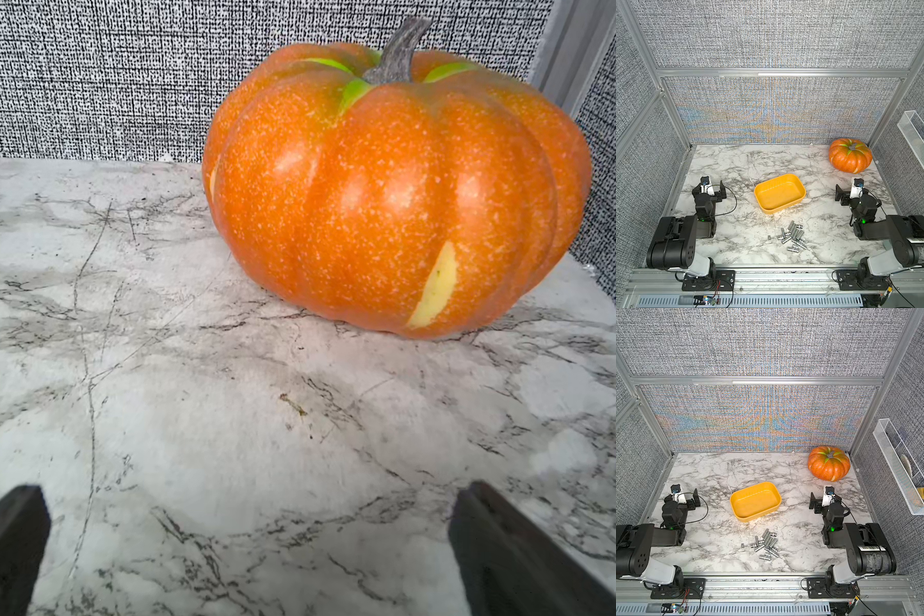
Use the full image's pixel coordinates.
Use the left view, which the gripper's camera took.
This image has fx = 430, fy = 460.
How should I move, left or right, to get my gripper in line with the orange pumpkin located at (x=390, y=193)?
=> right
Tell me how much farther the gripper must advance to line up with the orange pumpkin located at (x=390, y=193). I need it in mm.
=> 123
